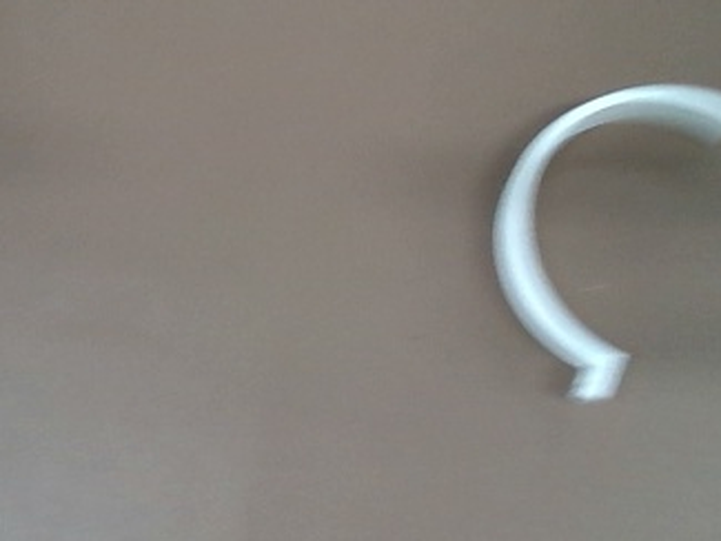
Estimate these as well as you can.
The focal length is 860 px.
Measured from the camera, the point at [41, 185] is 49.3 centimeters away.
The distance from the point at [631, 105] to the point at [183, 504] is 33.1 centimeters.
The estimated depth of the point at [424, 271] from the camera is 48.0 centimeters.
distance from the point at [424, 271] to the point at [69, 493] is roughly 22.7 centimeters
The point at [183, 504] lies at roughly 44.8 centimeters from the camera.
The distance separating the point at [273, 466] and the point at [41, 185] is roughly 21.3 centimeters.
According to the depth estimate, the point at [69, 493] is 44.8 centimeters from the camera.
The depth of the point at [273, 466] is 45.3 centimeters.
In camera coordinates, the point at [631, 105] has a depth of 49.6 centimeters.
